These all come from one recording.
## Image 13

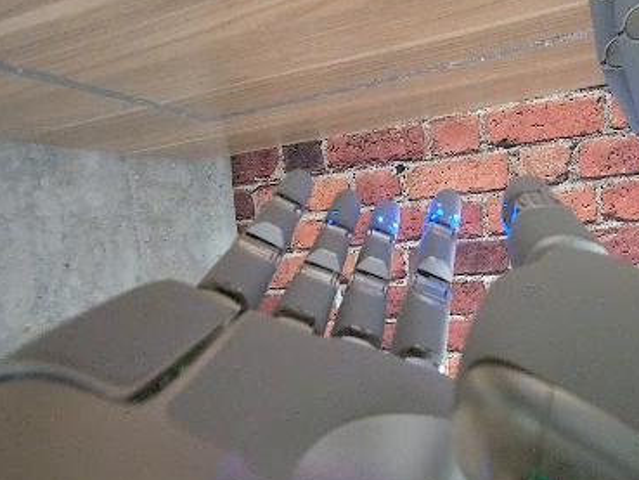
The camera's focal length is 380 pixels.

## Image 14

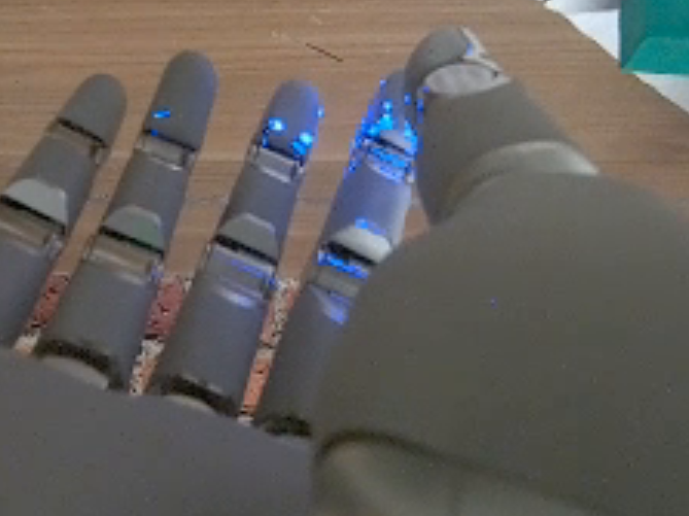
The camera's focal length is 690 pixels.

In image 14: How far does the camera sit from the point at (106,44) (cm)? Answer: 28.0 centimeters.
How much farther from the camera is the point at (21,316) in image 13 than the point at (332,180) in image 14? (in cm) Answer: 14.3 centimeters.
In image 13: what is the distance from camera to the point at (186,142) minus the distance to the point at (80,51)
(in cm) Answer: 36.4 centimeters.
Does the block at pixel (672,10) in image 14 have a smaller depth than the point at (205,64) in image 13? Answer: Yes.
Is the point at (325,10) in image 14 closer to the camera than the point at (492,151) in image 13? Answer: Yes.
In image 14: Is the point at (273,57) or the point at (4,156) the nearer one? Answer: The point at (273,57).
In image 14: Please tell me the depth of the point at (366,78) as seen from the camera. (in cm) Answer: 31.8 centimeters.
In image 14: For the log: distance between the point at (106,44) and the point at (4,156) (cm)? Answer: 15.8 centimeters.
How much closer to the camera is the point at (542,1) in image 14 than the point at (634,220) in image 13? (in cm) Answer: 29.2 centimeters.
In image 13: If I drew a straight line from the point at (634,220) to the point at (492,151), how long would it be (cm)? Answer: 25.8 centimeters.
